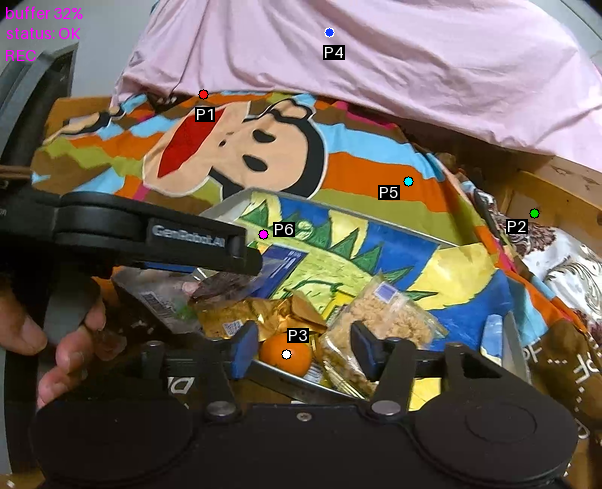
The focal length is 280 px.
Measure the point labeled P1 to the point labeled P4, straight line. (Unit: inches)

14.5

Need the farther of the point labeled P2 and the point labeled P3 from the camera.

point labeled P2

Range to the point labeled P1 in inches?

24.6

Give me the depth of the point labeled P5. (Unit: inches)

17.9

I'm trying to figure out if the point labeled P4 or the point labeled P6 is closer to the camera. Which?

point labeled P6

